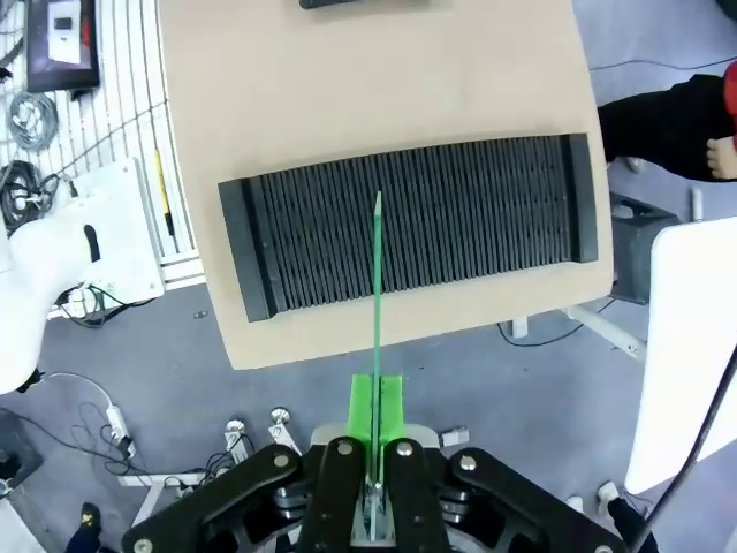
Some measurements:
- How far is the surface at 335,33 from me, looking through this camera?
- Approximately 18.4 in.
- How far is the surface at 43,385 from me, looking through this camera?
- Approximately 59.9 in.
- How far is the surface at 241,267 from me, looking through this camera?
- Approximately 19.4 in.
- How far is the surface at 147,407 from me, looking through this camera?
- Approximately 61.7 in.
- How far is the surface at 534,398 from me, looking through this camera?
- Approximately 65.6 in.
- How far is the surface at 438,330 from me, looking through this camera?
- Approximately 22.8 in.
